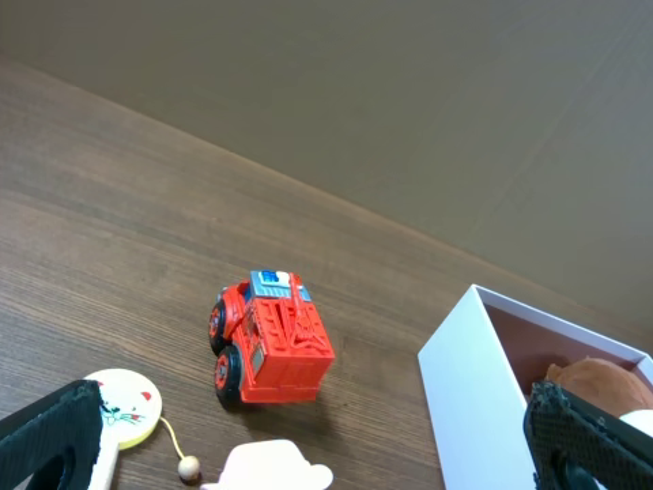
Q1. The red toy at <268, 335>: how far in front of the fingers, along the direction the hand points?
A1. 13.9 cm

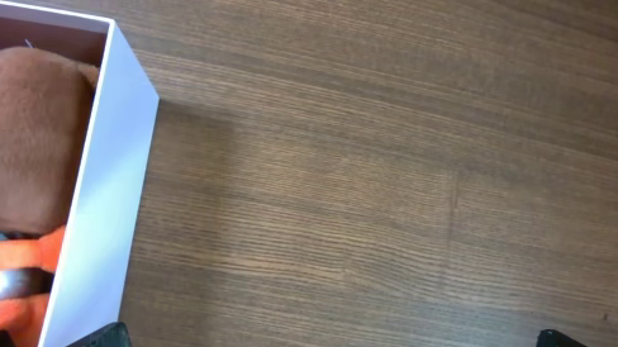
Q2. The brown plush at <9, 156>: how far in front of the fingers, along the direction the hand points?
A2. 11.5 cm

